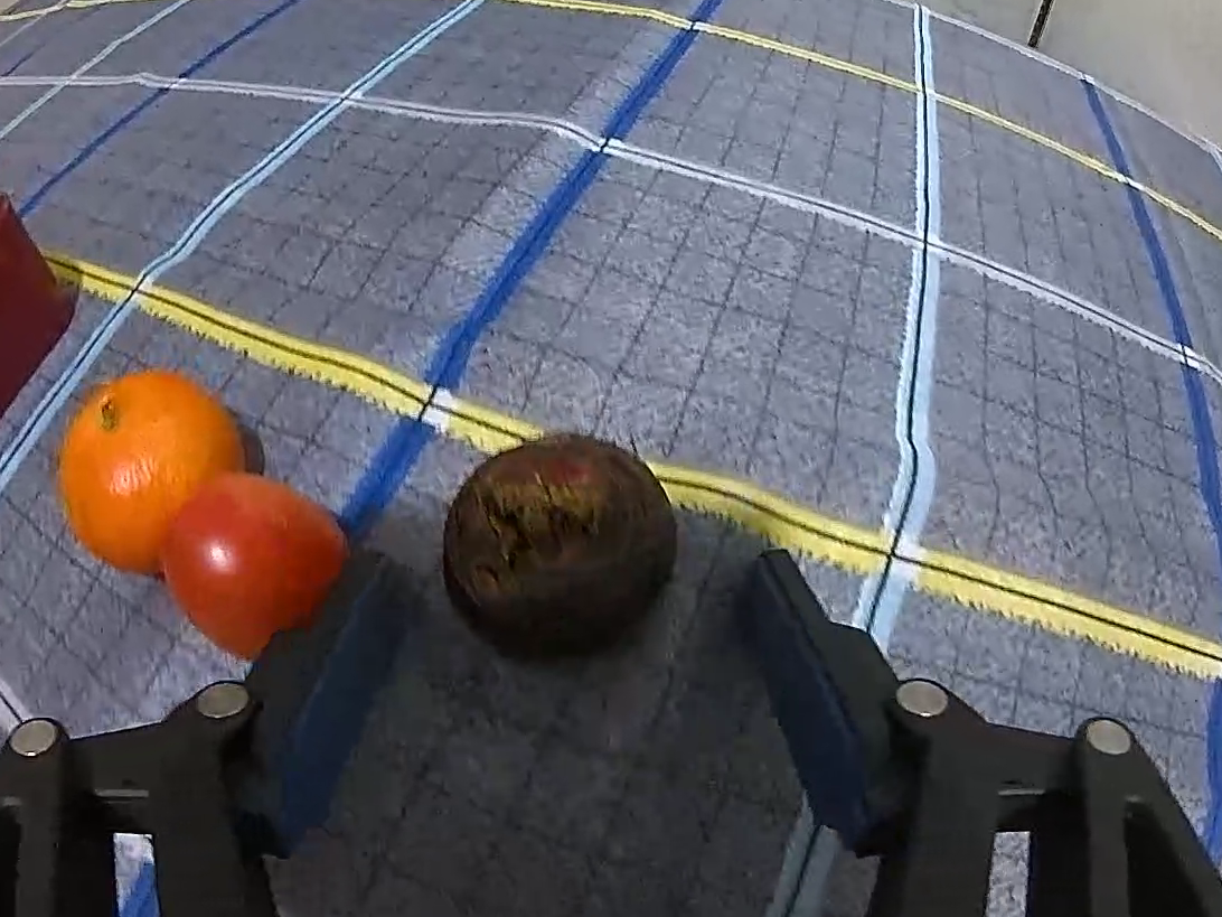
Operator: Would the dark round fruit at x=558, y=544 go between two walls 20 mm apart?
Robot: no
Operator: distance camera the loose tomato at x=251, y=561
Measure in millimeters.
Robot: 97 mm, roughly.
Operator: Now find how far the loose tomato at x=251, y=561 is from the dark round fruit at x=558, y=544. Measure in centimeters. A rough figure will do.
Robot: 5 cm or so.
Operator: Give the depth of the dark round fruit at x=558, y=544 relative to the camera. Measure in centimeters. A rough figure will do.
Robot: It's roughly 11 cm from the lens.
